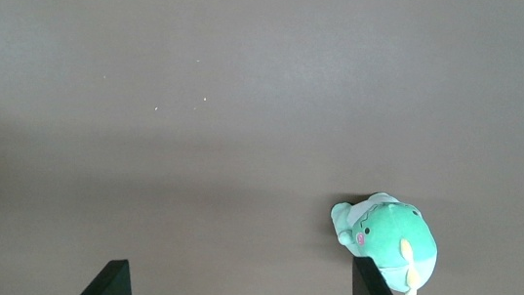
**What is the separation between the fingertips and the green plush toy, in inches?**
About 14.0 inches.

